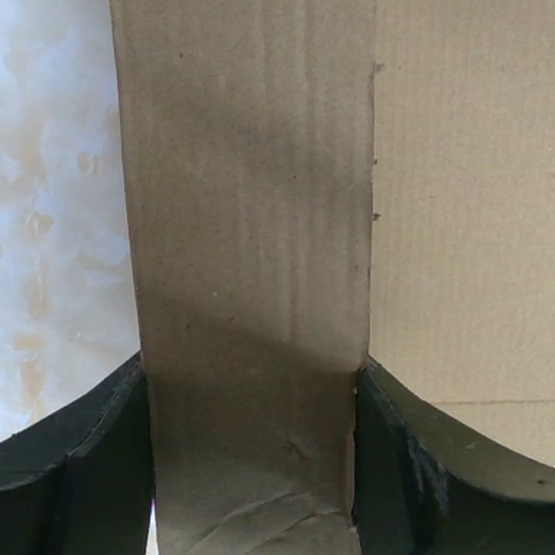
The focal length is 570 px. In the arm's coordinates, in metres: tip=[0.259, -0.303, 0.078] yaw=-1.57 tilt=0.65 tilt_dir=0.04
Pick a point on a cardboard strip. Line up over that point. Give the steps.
Cardboard strip: pixel (244, 44)
Where the gripper would land: (253, 364)
Error right in the picture: about 0.000 m
Error up in the picture: about 0.073 m
Picture right, in the arm's axes = (cos(yaw), sin(yaw)) = (cos(-1.57), sin(-1.57)) = (0.001, -1.000)
Picture up, in the arm's axes = (-sin(yaw), cos(yaw)) = (1.000, 0.001)
Move = error right * picture right + error up * picture up = 0.000 * (0.001, -1.000) + 0.073 * (1.000, 0.001) = (0.073, 0.000) m
New position = tip + move = (0.259, -0.303) + (0.073, 0.000) = (0.332, -0.303) m
Length of the move = sqrt(0.073^2 + 0.000^2) = 0.073 m
Lined up before the move (within 0.02 m)? 0.073 >= 0.02, so no
